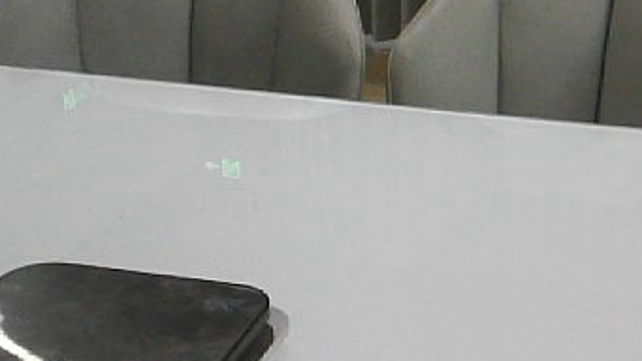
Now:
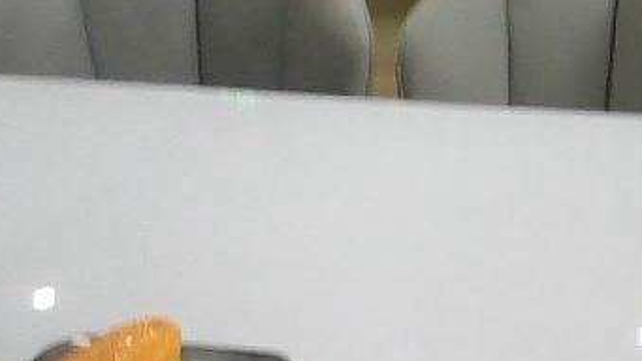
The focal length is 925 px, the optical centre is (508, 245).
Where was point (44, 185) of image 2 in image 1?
[20, 148]
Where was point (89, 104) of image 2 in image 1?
[74, 85]
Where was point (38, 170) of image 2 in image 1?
[16, 135]
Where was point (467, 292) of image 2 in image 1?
[450, 260]
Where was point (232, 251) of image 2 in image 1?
[210, 212]
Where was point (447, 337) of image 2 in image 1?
[427, 297]
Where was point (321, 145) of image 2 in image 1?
[307, 131]
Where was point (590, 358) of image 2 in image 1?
[574, 322]
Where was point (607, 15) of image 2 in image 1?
[598, 42]
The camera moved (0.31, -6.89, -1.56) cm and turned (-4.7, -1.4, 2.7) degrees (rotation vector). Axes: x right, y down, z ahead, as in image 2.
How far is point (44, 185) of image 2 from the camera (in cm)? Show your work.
Match in image 1: (20, 148)
Lens distortion: small
Corrected for the turn = (20, 148) rotated by (4.7, 1.4, -2.7) degrees = (38, 95)
Disparity in y = 95 - 185 = -90 px
Pixels from centre = 95 - 245 = -150 px
Depth = (focal length * move down - pixels from centre * move ahead) / disparity = (925 * (-6.89) - (-150) * (-1.56)) / (-90) = (-6373.25 - 234) / (-90) = -6607.25 / (-90) = 73.4 cm
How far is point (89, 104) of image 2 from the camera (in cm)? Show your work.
Match in image 1: (74, 85)
Lens distortion: small
Corrected for the turn = (74, 85) rotated by (4.7, 1.4, -2.7) degrees = (85, 28)
Disparity in y = 28 - 104 = -76 px
Pixels from centre = 28 - 245 = -217 px
Depth = (focal length * move down - pixels from centre * move ahead) / disparity = (925 * (-6.89) - (-217) * (-1.56)) / (-76) = (-6373.25 - 338.52) / (-76) = -6711.77 / (-76) = 88.3 cm
